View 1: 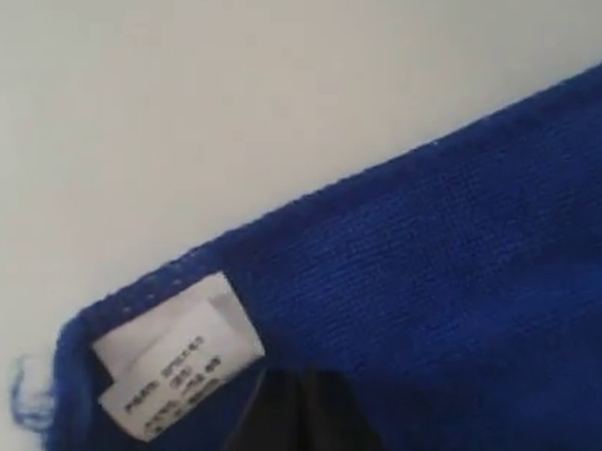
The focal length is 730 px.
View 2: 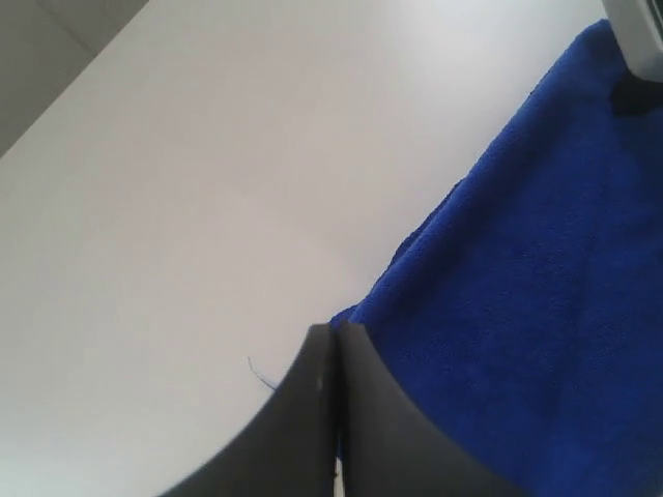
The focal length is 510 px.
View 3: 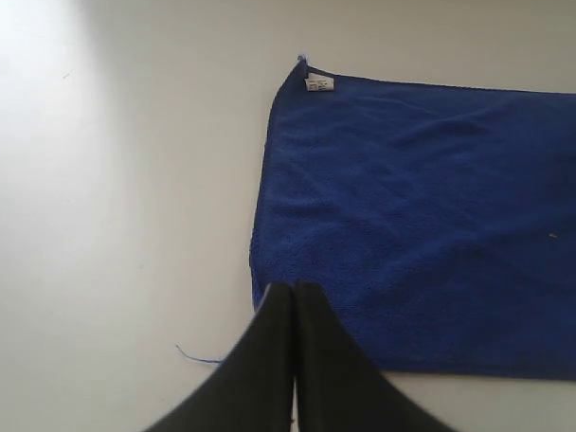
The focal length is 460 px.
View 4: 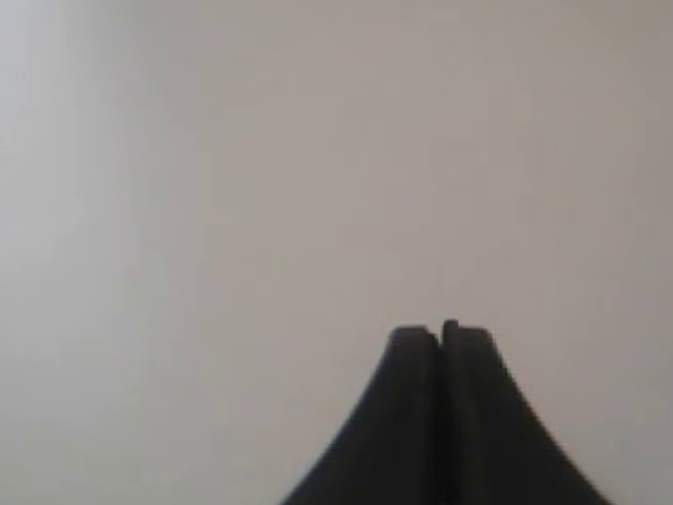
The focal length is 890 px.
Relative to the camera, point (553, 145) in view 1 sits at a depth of 142 millimeters.
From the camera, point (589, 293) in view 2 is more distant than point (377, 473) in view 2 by 202 millimeters.
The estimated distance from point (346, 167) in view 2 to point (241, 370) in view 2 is 151 millimeters.
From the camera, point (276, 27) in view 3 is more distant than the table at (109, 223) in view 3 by 208 millimeters.
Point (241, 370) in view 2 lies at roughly 321 millimeters from the camera.
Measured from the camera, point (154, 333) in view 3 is 245 millimeters away.
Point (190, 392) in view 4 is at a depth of 269 millimeters.
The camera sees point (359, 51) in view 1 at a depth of 148 millimeters.
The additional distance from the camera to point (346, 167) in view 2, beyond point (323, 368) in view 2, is 262 millimeters.
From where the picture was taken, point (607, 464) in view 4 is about 256 millimeters away.
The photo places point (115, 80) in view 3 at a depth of 413 millimeters.
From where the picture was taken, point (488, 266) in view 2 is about 285 millimeters away.
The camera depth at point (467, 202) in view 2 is 293 millimeters.
